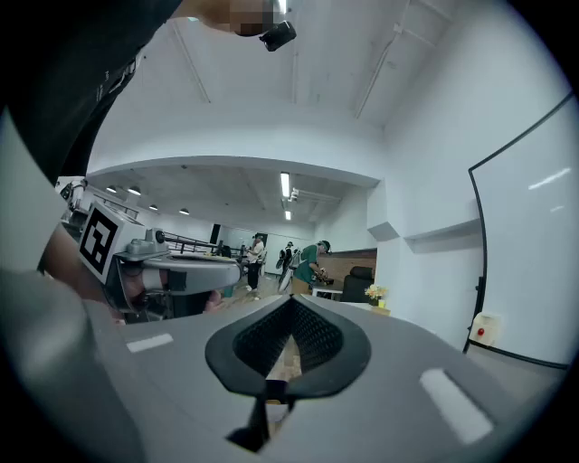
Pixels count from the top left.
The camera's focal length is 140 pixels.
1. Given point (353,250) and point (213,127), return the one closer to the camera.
Point (213,127).
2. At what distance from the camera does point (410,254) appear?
About 109 cm.
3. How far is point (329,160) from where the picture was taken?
About 138 cm.
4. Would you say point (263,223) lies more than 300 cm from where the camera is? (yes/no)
Yes.
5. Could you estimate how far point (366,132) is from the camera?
About 149 cm.
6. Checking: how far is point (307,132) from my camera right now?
About 147 cm.
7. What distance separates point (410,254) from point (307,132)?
About 178 cm.
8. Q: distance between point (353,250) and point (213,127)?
About 304 cm.
